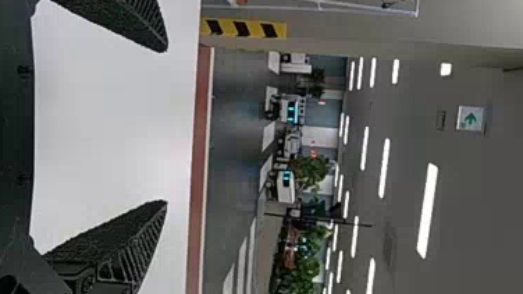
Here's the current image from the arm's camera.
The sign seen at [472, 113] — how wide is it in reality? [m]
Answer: 0.24 metres.
